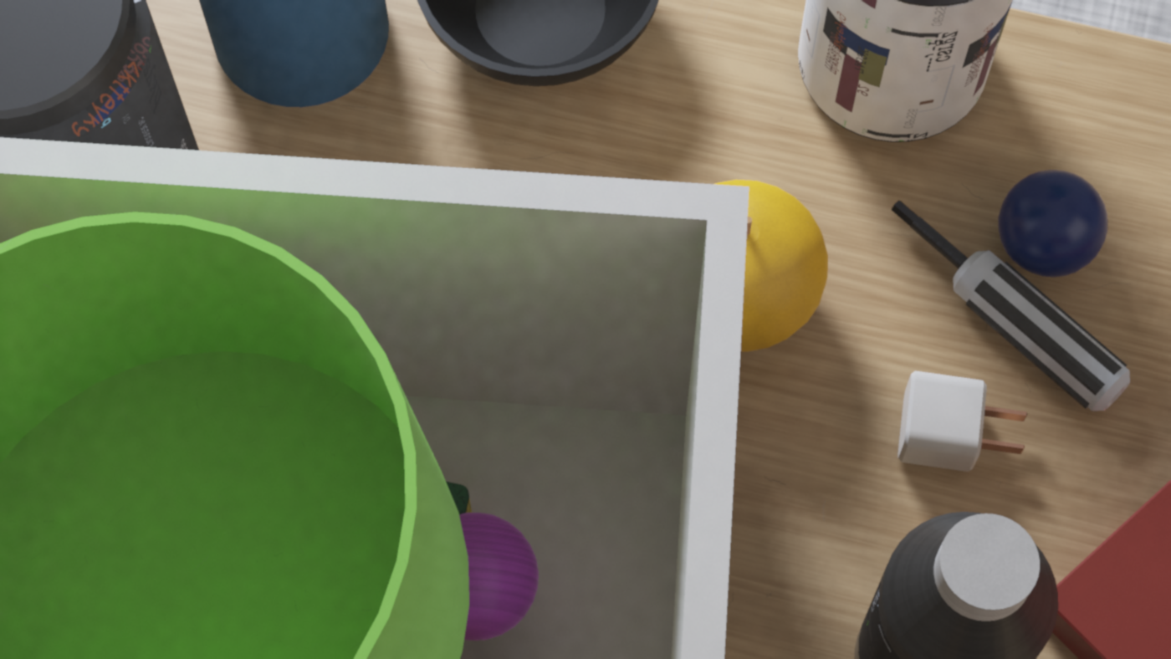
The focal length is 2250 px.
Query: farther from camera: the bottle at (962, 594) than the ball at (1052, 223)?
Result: No.
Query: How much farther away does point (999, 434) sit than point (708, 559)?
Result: Approx. 19.4 cm.
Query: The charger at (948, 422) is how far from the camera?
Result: Approx. 79.9 cm.
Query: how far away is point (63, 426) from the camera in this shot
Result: Approx. 70.0 cm.
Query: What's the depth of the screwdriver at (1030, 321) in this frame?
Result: Approx. 81.9 cm.
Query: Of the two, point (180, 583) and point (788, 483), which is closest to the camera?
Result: Point (180, 583).
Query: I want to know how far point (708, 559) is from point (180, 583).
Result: Approx. 16.3 cm.
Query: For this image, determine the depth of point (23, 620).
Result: Approx. 67.7 cm.
